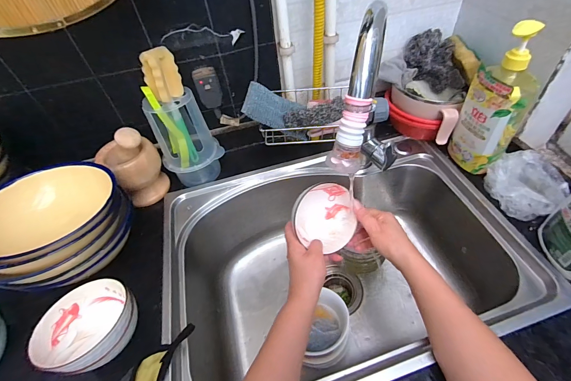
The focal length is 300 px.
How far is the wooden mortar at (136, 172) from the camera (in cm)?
56.2
